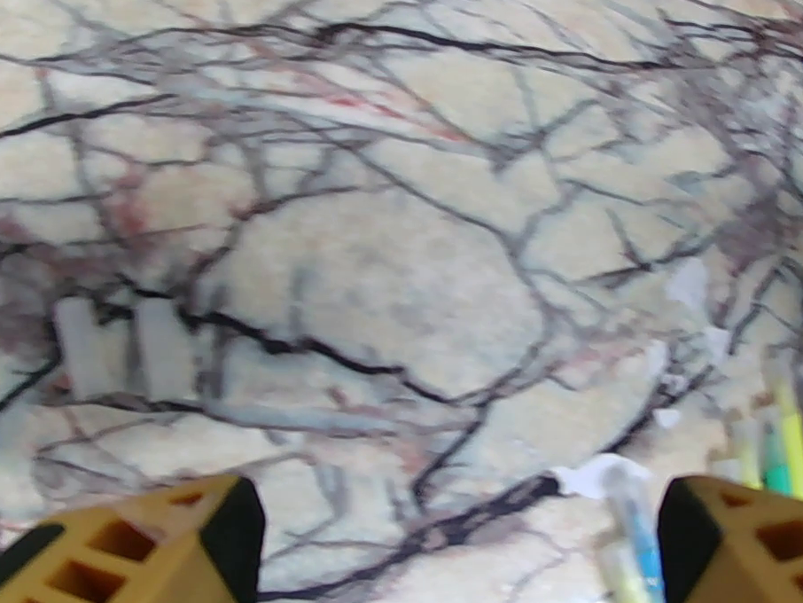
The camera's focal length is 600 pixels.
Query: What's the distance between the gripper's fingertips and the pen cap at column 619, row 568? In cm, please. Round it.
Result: 18
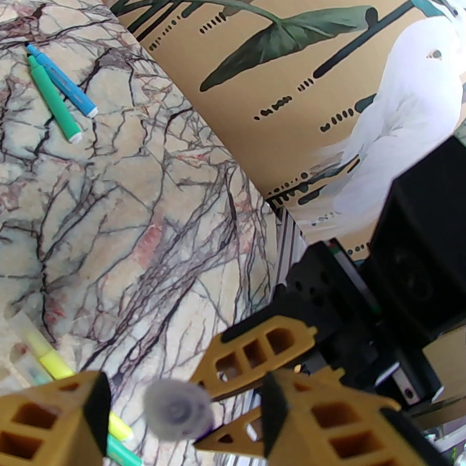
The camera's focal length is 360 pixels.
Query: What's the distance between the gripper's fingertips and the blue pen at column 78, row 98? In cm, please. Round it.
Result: 33
